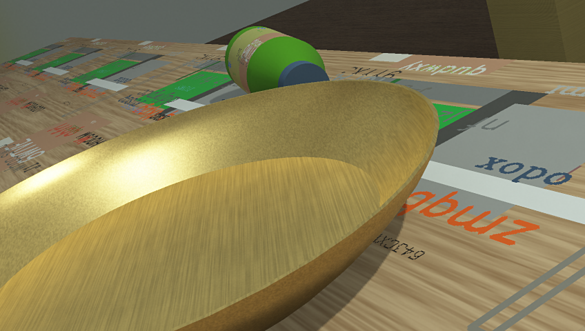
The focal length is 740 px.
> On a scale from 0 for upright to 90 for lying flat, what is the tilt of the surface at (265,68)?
38 deg
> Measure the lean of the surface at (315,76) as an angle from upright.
0 deg
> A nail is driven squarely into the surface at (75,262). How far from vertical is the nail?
0 deg
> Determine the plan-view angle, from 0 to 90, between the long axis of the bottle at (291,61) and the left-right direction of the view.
74 deg
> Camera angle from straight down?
71 deg
